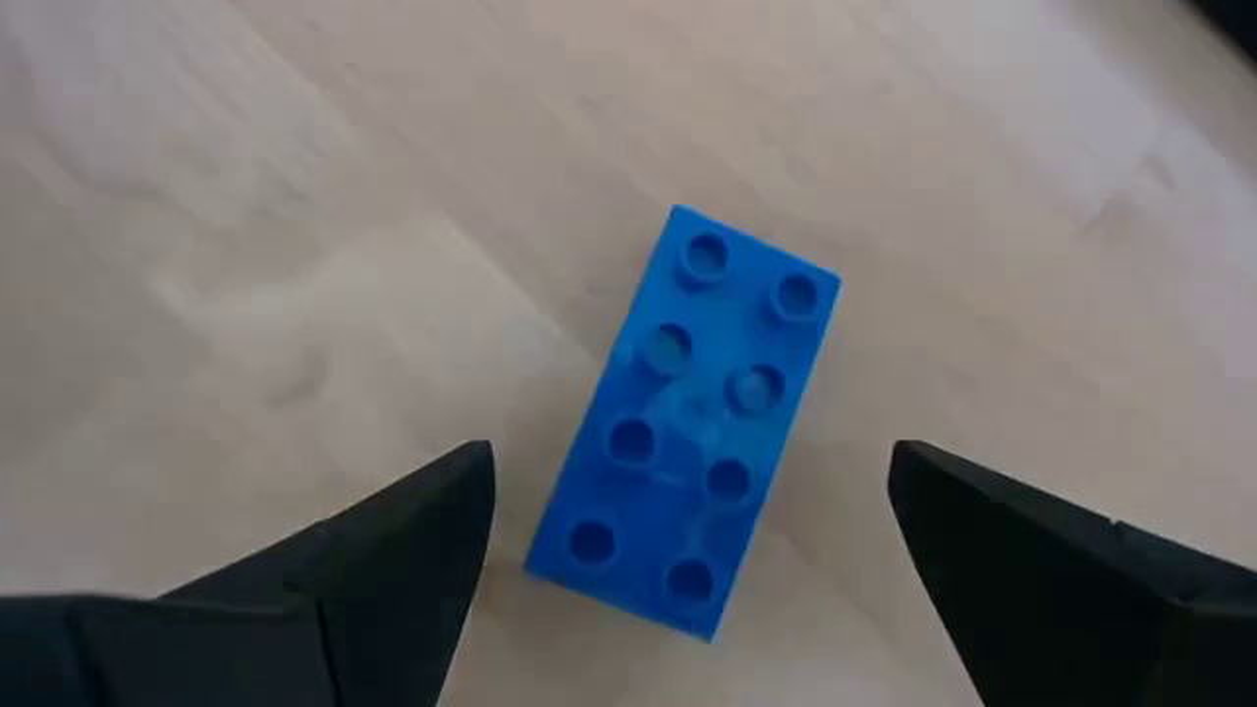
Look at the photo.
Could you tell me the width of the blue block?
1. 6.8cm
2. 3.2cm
2
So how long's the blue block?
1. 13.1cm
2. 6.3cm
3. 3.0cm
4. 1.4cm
2
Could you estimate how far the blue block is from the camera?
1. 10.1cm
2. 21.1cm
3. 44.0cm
1
